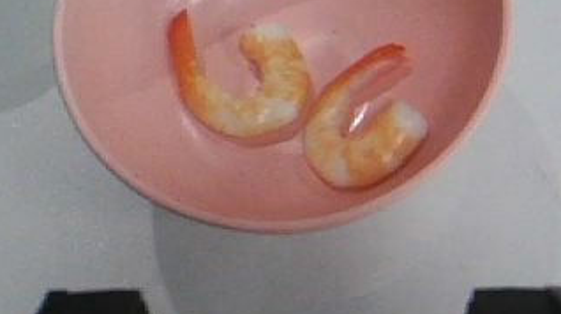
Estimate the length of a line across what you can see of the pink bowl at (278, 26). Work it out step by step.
True size ~ 13.4 cm
Edges: (55, 26), (507, 26)
Size in pixels = 507 - 55 = 452 px
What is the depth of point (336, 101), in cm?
29.6
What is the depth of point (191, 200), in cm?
25.9
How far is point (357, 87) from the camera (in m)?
0.297
